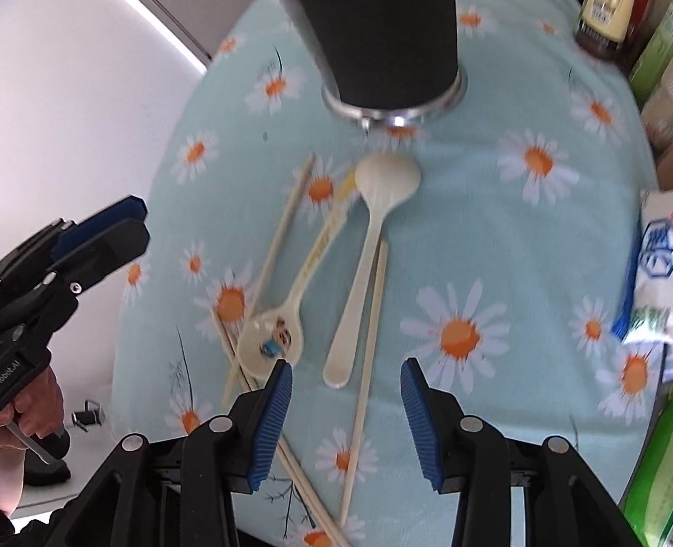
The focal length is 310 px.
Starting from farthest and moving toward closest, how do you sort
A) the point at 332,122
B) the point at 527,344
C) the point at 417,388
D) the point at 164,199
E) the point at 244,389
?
the point at 164,199
the point at 332,122
the point at 244,389
the point at 527,344
the point at 417,388

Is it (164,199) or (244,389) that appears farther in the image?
(164,199)

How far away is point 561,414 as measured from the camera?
0.435 ft

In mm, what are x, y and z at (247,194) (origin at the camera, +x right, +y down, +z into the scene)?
(-70, -63, 228)

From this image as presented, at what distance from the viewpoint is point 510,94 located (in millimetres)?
180

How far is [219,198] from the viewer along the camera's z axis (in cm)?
23.6

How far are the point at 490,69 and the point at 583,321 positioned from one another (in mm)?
208

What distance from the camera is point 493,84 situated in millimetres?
185

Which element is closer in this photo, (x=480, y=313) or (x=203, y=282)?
(x=480, y=313)

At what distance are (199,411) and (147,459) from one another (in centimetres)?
16.7

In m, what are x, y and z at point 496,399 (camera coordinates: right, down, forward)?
(0.093, 0.072, 0.149)

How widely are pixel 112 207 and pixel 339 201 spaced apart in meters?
0.136

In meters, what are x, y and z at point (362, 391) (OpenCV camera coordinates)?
(0.016, 0.071, 0.173)

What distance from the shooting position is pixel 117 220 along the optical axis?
122 millimetres

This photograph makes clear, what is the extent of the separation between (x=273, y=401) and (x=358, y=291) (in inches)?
3.99

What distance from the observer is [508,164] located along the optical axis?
0.565ft

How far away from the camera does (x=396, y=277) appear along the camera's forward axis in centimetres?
18.1

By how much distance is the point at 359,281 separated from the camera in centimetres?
18.3

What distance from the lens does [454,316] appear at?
0.546ft

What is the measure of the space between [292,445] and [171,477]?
0.440 feet

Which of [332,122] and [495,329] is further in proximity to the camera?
[332,122]

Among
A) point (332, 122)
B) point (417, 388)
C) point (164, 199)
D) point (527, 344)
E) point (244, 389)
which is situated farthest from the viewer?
point (164, 199)

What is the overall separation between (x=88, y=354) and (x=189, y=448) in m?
1.560
